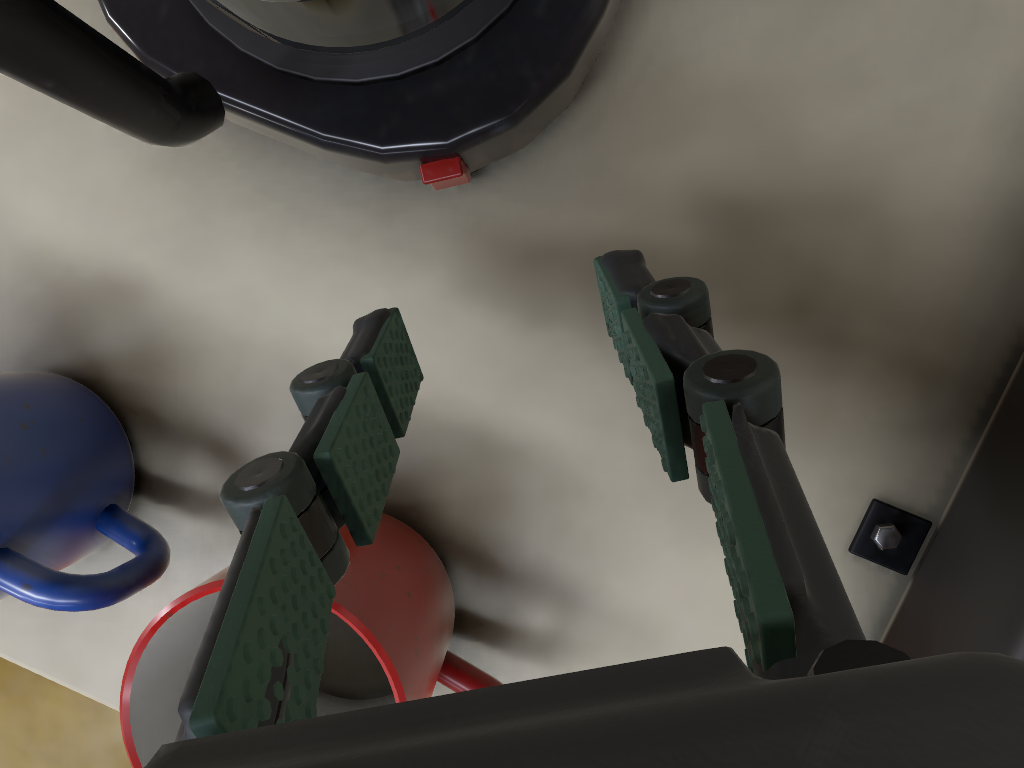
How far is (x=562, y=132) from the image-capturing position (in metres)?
0.235

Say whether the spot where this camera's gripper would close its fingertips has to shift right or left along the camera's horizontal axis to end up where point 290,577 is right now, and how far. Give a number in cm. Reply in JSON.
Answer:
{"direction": "left", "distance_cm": 3.4}

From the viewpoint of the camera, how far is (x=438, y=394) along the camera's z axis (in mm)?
247

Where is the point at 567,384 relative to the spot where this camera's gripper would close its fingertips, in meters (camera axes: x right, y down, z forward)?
(0.023, 0.009, 0.072)

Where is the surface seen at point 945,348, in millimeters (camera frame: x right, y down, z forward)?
(154, -13, 228)

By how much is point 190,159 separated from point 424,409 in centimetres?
13.3

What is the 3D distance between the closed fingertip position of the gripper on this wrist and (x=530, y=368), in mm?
74

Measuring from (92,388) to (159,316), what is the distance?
0.137 ft

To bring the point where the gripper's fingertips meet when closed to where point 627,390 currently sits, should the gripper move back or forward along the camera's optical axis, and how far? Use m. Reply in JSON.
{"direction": "forward", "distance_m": 0.070}

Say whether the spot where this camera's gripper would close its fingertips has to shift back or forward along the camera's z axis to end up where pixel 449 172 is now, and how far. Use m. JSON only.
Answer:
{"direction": "forward", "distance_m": 0.041}

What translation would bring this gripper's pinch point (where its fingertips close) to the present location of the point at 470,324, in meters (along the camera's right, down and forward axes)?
(-0.014, -0.014, 0.074)

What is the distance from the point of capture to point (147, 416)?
0.260 meters

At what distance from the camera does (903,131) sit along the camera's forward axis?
224 mm

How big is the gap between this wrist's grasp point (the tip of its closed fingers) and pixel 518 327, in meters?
0.073

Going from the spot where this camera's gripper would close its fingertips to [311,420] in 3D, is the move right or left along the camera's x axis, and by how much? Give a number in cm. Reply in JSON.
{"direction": "left", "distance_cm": 4.1}

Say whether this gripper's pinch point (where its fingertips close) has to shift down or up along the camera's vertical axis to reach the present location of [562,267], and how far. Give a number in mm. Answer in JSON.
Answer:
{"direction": "up", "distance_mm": 34}

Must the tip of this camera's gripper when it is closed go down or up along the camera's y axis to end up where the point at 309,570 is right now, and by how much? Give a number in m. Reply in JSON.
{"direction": "down", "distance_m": 0.041}

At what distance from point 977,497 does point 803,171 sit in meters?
0.123

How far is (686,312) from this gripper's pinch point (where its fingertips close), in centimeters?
5.1

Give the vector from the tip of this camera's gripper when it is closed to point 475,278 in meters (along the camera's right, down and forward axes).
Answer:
(-0.012, -0.031, 0.072)
